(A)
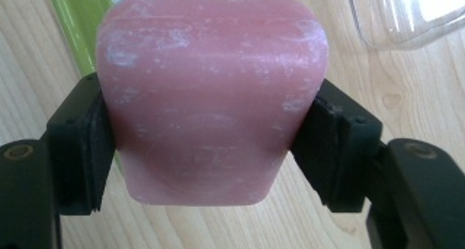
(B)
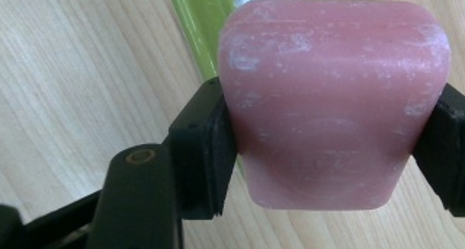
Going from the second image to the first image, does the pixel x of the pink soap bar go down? yes
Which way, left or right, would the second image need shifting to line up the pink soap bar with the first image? left
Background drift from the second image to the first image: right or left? left
